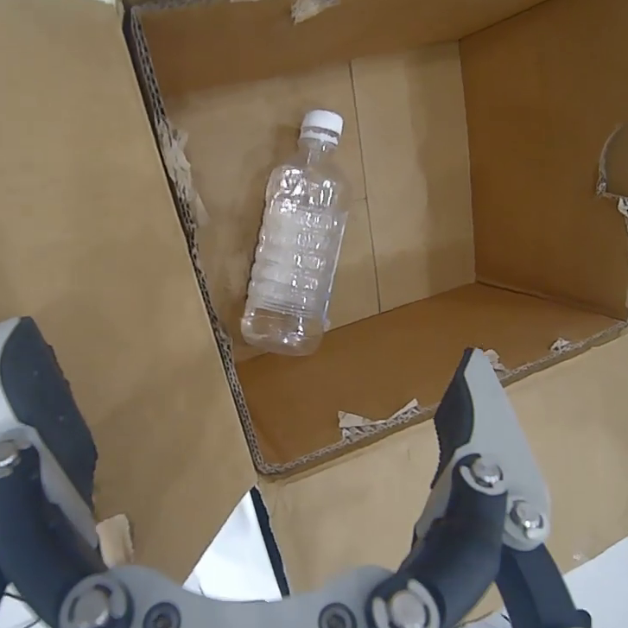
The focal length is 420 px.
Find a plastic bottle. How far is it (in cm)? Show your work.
Location: (305, 193)
Opposite edges: (279, 353), (324, 110)
Apparent span = sqrt((324 - 279)^2 + (353 - 110)^2) = 247 px
True span: about 18.3 cm
Depth = focal length * true span / apparent span = 420 * 18.3 / 247 = 31.1 cm
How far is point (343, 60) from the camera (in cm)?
31.8
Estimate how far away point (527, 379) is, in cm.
26.2
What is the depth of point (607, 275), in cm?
29.4
